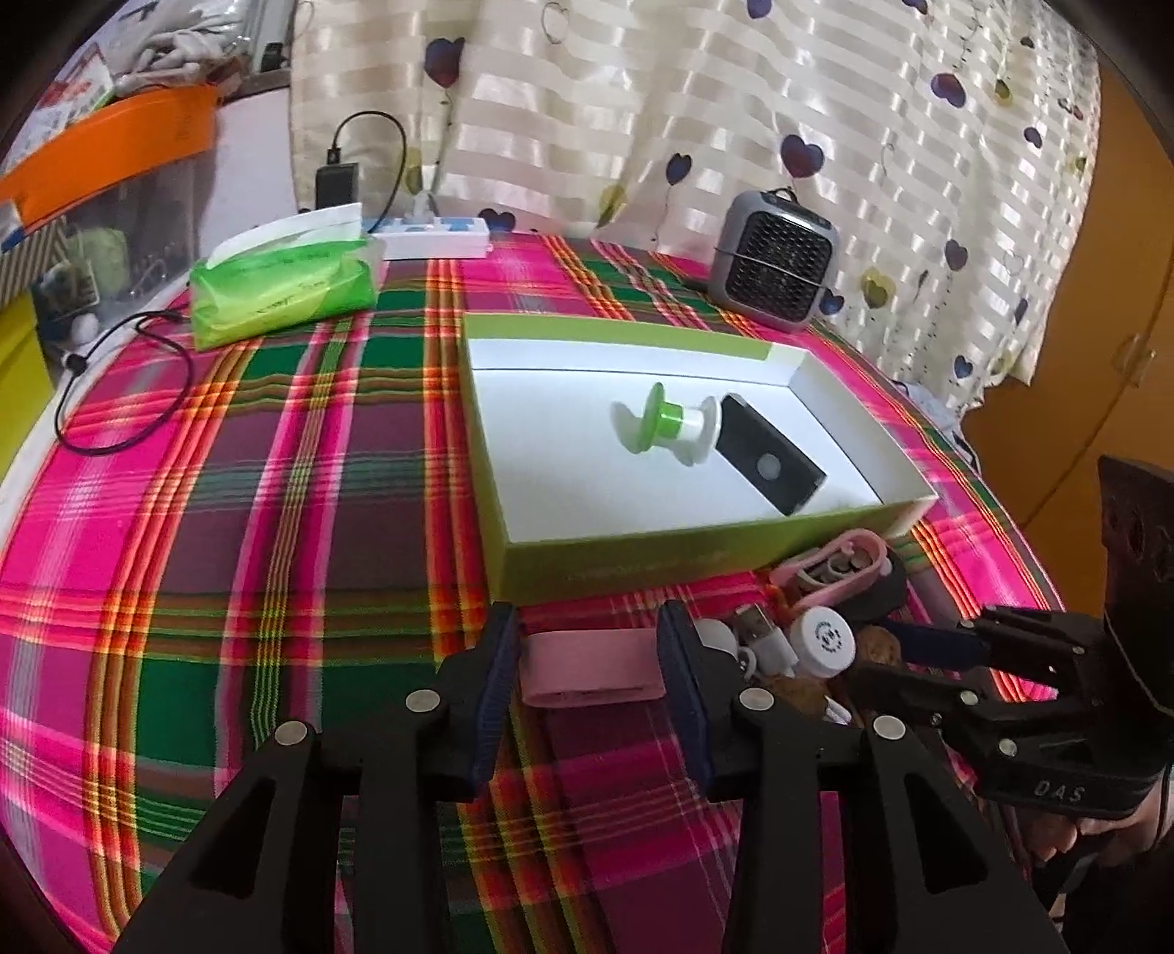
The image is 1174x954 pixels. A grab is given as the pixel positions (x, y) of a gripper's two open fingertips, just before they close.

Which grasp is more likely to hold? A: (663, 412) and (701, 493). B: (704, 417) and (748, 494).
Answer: A

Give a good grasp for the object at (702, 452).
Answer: [[615, 431], [720, 456]]

